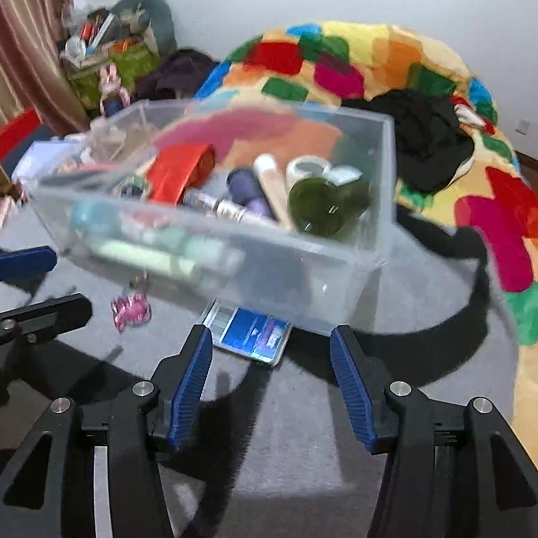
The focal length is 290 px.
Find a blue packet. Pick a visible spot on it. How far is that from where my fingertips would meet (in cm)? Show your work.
Where the fingertips would meet: pixel (270, 341), depth ≈ 12.9 cm
Blue packet: pixel (251, 333), depth ≈ 15.5 cm
Forward = object depth − fingertip depth = 15.5 − 12.9 = 2.6 cm
Right of the fingertips ≈ -1.0 cm
Down from the fingertips ≈ 0.3 cm
Total distance = √(forward² + right² + down²) = √(2.6² + (-1.0)² + 0.3²) = 2.8 cm
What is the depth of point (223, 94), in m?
0.589
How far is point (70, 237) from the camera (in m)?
0.191
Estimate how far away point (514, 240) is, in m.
0.333
